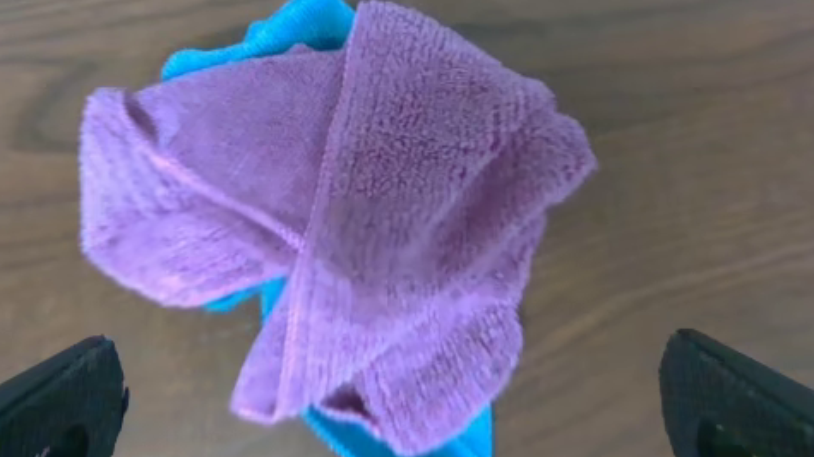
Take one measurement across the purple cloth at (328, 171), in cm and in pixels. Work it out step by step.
True size ≈ 15.1 cm
Edges: (247, 419), (384, 2)
Size in the image = sqrt((384 - 247)^2 + (419 - 2)^2) = 439 px
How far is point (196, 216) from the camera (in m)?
0.19
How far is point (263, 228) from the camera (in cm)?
18.8
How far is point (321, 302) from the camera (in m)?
0.18
